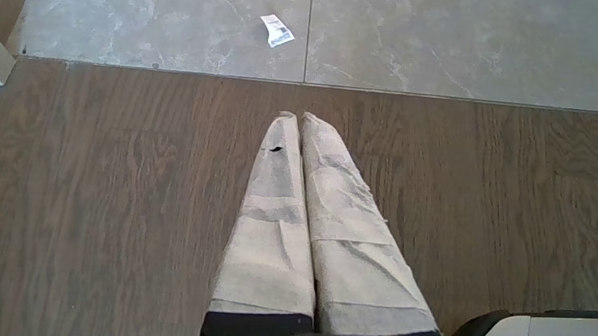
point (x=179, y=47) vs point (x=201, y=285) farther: point (x=179, y=47)
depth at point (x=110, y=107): 78.6 cm
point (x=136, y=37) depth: 85.7 cm
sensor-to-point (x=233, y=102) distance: 81.6 cm
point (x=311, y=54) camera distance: 87.2 cm
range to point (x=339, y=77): 85.5 cm
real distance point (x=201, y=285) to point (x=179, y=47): 47.5 cm
